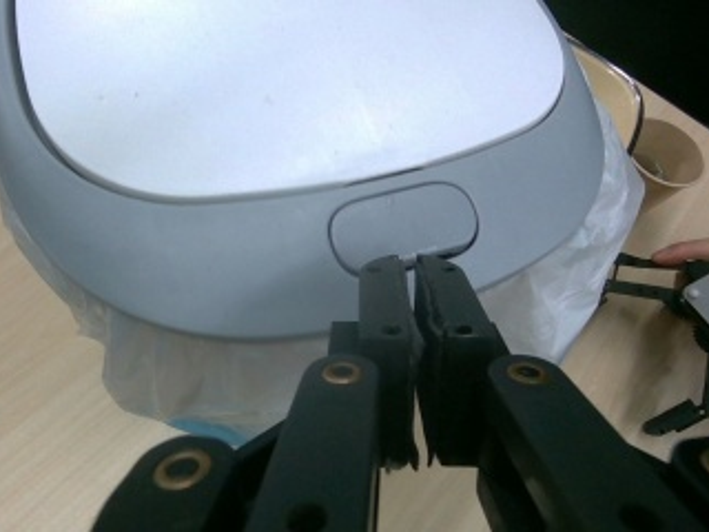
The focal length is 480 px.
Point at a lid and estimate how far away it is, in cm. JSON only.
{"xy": [255, 96], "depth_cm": 13.5}
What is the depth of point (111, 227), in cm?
11.6
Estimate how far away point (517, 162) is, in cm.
14.3
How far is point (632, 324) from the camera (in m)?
0.412
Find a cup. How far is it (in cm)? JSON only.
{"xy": [665, 154], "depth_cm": 42.2}
